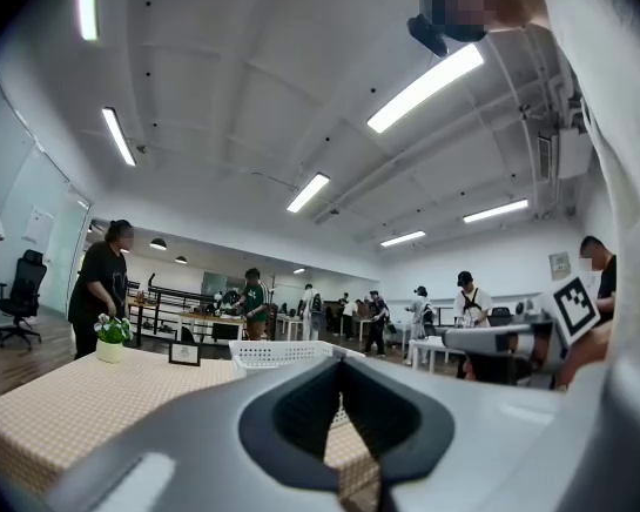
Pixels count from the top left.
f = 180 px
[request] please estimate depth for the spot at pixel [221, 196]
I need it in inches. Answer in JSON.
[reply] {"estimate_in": 147.4}
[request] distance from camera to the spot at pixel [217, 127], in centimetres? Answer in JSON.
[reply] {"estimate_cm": 243.9}
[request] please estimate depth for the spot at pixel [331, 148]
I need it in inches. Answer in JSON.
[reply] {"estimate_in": 107.4}
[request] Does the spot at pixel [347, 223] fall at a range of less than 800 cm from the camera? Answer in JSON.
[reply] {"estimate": true}
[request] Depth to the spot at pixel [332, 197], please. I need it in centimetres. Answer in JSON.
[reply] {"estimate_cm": 395.6}
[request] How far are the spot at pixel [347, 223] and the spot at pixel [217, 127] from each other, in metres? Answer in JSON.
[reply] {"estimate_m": 3.621}
